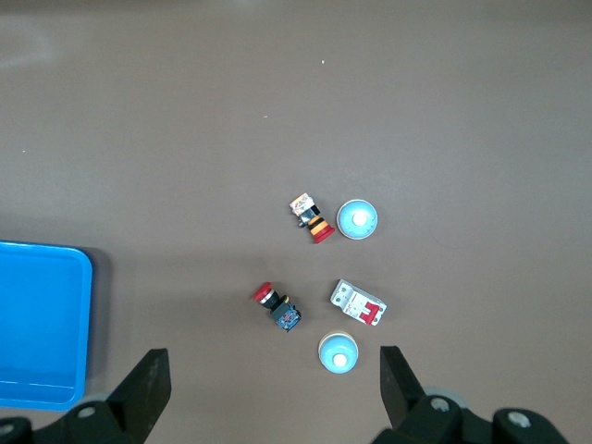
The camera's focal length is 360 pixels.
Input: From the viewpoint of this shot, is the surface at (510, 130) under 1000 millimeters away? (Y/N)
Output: Y.
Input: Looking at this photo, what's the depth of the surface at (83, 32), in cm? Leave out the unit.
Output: 57.9
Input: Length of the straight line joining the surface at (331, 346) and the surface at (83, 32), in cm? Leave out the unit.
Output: 64.5
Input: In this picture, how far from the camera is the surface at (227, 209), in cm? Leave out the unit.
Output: 58.3
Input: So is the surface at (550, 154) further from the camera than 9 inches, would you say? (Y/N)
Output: Y.
